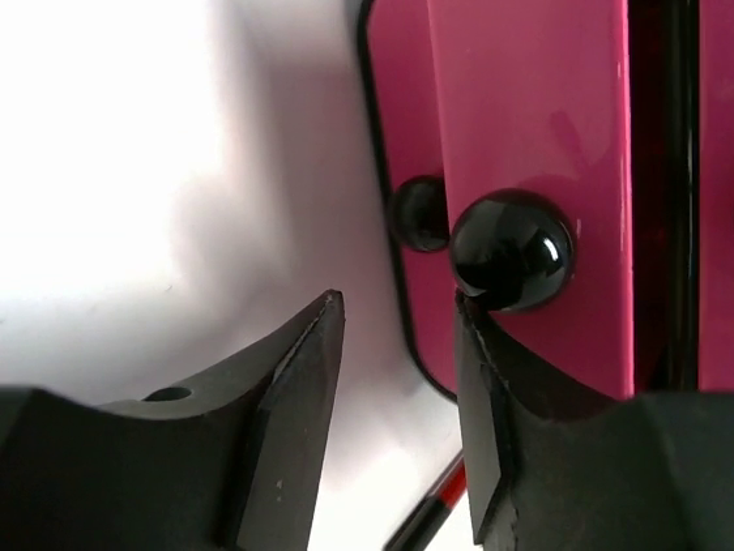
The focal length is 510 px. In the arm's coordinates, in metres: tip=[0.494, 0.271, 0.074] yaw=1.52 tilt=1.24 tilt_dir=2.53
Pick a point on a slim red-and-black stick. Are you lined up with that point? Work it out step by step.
Slim red-and-black stick: at (422, 519)
Where the gripper would land if lowered straight down: (396, 302)
Offset right in the image ≈ 0.098 m
Offset up in the image ≈ -0.116 m
Image right, in the arm's axes = (cos(yaw), sin(yaw)) = (cos(1.52), sin(1.52)) = (0.051, 0.999)
Image up, in the arm's axes = (-sin(yaw), cos(yaw)) = (-0.999, 0.051)
Move = offset right · image right + offset up · image up = 0.098 · (0.051, 0.999) + (-0.116) · (-0.999, 0.051) = (0.121, 0.092) m
Target = tip + move = (0.494, 0.271) + (0.121, 0.092) = (0.615, 0.363) m
Distance to move = √(0.121² + 0.092²) = 0.152 m
Lined up (within 0.02 m)? 0.152 ≥ 0.02, so no
